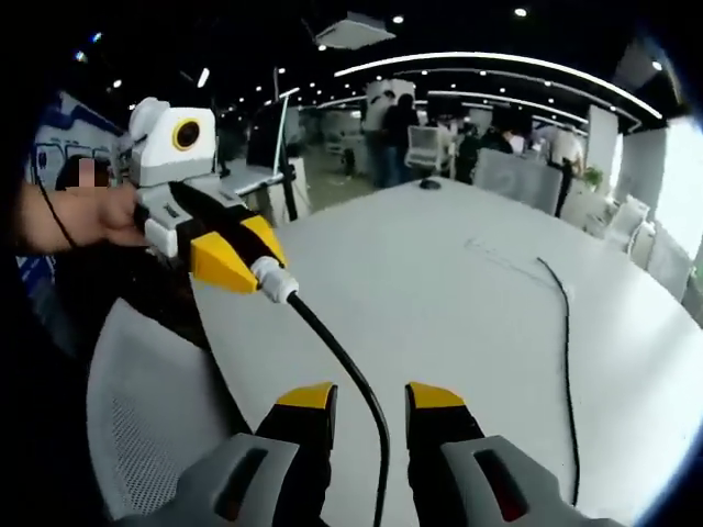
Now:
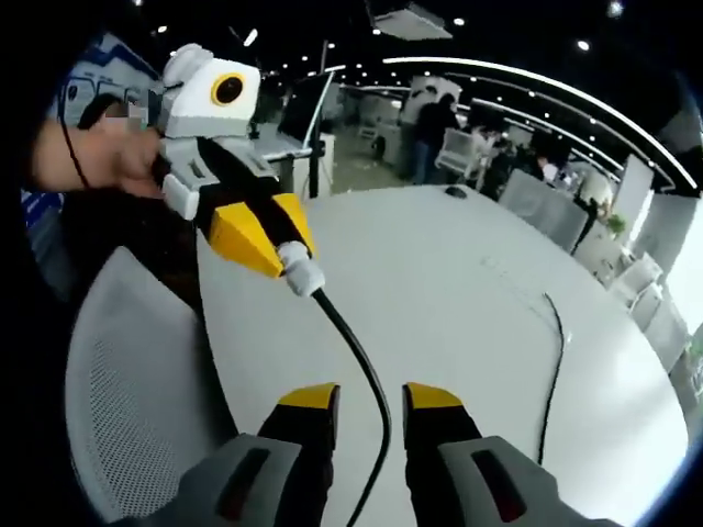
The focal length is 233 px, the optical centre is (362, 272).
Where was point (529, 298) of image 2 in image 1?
[522, 266]
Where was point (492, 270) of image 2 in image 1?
[479, 249]
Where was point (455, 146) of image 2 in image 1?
[421, 142]
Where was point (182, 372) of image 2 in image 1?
[201, 406]
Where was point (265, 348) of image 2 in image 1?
[275, 367]
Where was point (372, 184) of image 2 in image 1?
[348, 196]
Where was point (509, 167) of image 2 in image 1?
[476, 149]
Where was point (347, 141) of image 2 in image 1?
[316, 160]
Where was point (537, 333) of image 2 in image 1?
[537, 296]
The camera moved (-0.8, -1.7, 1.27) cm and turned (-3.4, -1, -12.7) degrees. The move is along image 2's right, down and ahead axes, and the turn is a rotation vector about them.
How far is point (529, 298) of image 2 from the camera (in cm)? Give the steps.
Same point in image 1: (522, 266)
Lens distortion: too large to triangulate
Estimated depth ≈ 45.1 cm
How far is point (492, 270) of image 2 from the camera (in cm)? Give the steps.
Same point in image 1: (479, 249)
Lens distortion: too large to triangulate
Estimated depth ≈ 51.0 cm
